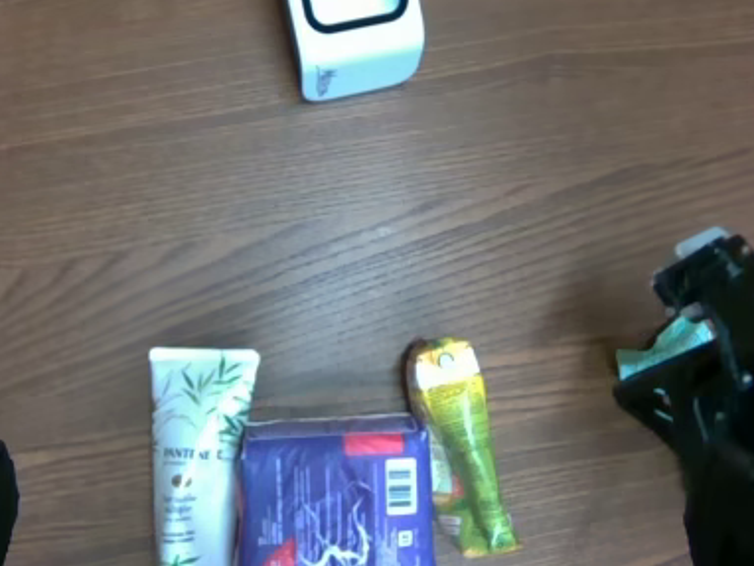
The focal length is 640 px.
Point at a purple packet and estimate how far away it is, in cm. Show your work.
Location: (334, 472)
Edge pixels: (243, 507), (431, 507)
Size in pixels = 431 − 243 = 188 px
Actual size ≈ 11.5 cm
Distance from the camera = focal length × actual size ÷ size in pixels = 640 × 11.5 ÷ 188 = 39.1 cm
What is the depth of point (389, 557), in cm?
39.0
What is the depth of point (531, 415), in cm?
46.6
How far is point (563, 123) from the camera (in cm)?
50.8
